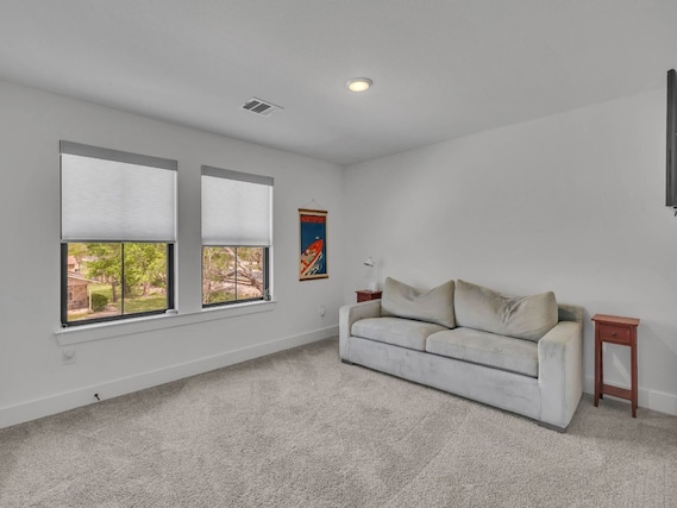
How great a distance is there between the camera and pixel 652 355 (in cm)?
290

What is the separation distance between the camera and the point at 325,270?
5.06 meters

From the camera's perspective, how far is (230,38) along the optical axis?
2111mm

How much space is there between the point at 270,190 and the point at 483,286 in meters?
2.70

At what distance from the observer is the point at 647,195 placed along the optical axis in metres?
2.92

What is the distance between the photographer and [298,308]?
15.4ft

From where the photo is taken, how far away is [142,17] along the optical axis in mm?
1904

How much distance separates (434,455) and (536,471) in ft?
1.86

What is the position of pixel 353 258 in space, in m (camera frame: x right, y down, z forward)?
(0.22, 0.07, 5.19)

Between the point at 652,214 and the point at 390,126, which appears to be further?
the point at 390,126

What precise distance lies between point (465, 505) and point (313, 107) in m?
3.03

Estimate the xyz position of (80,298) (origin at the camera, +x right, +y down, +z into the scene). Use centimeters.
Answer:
(-223, 38, 303)

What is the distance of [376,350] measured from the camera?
365 cm

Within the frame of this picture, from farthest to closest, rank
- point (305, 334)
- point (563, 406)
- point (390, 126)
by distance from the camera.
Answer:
point (305, 334)
point (390, 126)
point (563, 406)

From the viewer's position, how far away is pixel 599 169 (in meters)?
3.14

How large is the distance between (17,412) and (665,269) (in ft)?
16.7

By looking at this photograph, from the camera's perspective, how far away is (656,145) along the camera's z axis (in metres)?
2.89

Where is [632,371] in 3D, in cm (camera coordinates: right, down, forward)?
(223, 89, 273)

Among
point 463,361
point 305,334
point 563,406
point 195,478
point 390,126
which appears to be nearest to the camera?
point 195,478

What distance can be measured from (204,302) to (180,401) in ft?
3.67

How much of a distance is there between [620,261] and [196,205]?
3944mm

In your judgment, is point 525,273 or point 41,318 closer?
point 41,318

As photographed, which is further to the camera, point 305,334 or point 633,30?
point 305,334
